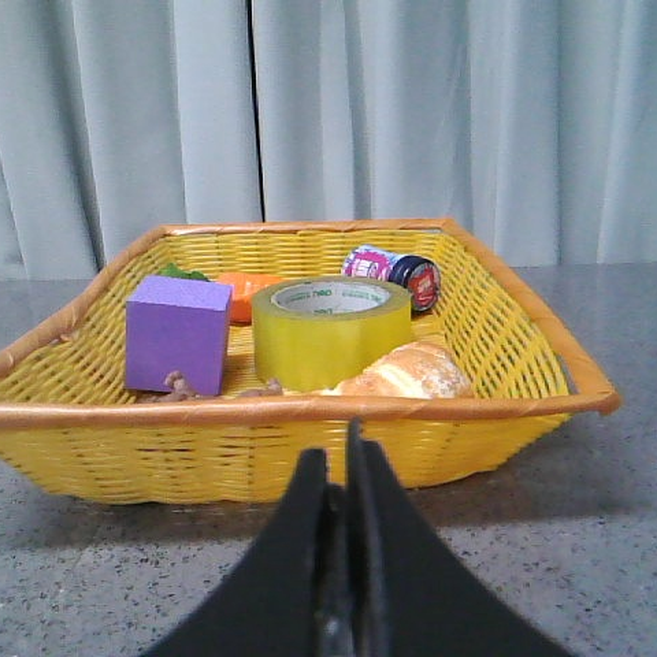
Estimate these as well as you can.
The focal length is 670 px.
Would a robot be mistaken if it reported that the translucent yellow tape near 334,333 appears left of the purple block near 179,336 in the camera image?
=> Yes.
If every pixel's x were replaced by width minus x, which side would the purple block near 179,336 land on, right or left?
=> Right.
